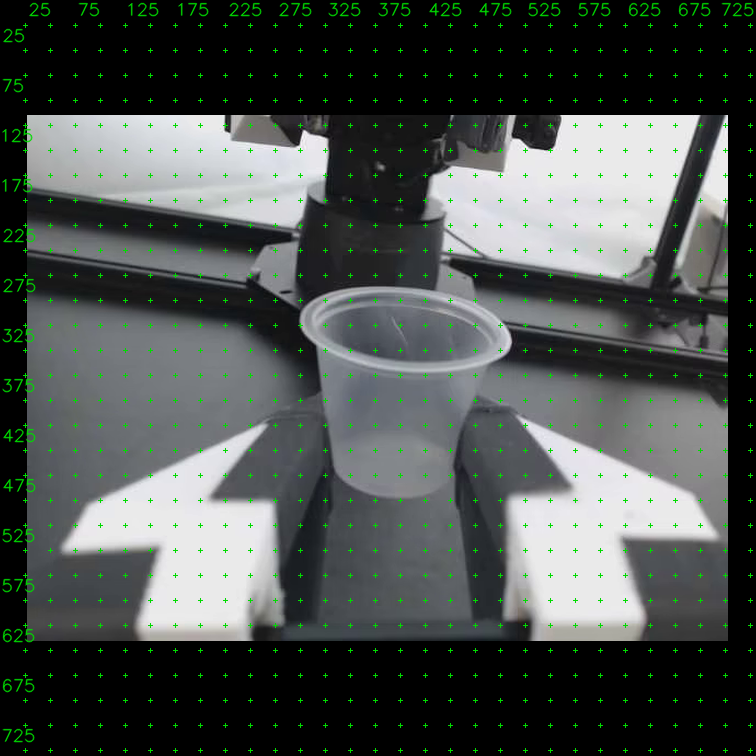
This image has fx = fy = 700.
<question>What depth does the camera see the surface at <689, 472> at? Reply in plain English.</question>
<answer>Its depth is about 458 millimetres.</answer>
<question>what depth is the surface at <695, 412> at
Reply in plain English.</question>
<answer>About 536 millimetres.</answer>
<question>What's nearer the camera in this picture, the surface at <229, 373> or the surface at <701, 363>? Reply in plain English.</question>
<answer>The surface at <229, 373>, I think.</answer>
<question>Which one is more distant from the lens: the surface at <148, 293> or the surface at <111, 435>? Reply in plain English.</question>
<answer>Looks like the surface at <148, 293>.</answer>
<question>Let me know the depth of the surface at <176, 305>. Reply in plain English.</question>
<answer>Maybe 573 millimetres.</answer>
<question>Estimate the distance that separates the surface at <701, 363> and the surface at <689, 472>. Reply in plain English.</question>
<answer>Around 173 millimetres.</answer>
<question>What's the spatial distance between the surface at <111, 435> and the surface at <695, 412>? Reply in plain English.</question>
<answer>It comes to 415 millimetres.</answer>
